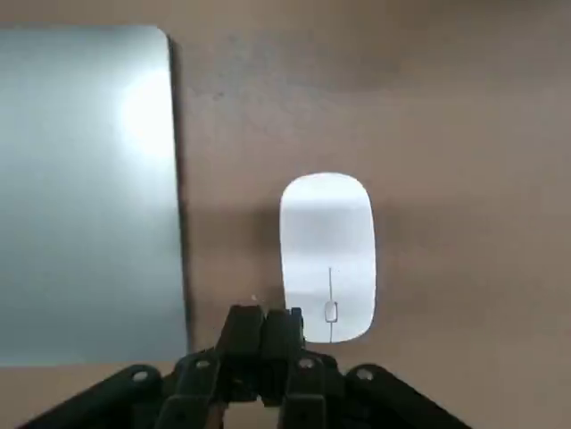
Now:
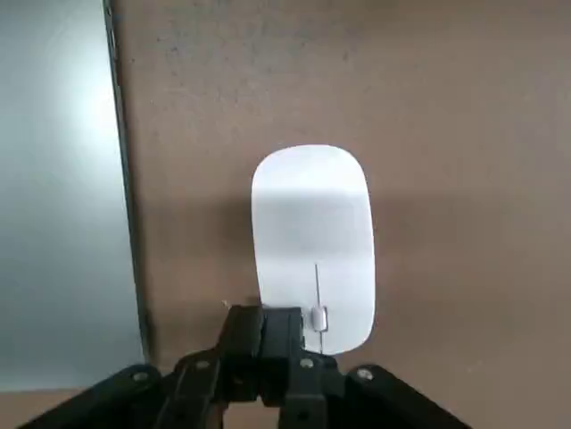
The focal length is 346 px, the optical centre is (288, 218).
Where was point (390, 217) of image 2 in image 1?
[389, 230]
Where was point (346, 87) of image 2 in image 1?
[356, 126]
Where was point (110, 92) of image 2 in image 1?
[171, 126]
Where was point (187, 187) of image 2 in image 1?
[227, 202]
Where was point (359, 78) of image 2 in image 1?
[367, 119]
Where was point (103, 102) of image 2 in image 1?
[165, 134]
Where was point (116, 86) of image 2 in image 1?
[175, 121]
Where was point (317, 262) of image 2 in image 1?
[330, 265]
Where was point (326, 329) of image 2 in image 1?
[335, 320]
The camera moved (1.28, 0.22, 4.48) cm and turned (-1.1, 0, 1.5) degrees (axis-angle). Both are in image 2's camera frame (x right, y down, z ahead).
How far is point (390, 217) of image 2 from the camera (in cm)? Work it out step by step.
Match in image 1: (389, 230)
Lens distortion: small
With the camera's turn undone = (389, 230) rotated by (1.1, 0, -1.5) degrees = (389, 221)
Parallax in y = 221 - 217 = 4 px, too small to triangulate
Depth ≈ 18.4 cm
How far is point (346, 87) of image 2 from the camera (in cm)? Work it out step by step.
Match in image 1: (356, 126)
Lens distortion: small
With the camera's turn undone = (356, 126) rotated by (1.1, 0, -1.5) degrees = (354, 117)
Parallax in y = 117 - 87 = 30 px
Pixels from centre = 117 - 218 = -101 px
Depth = (focal length × move down - pixels from centre × move ahead) / parallax = (346 × 0.22 - (-101) × 4.48) / 30 = (76.12 - (-452.48)) / 30 = 528.6 / 30 = 17.6 cm
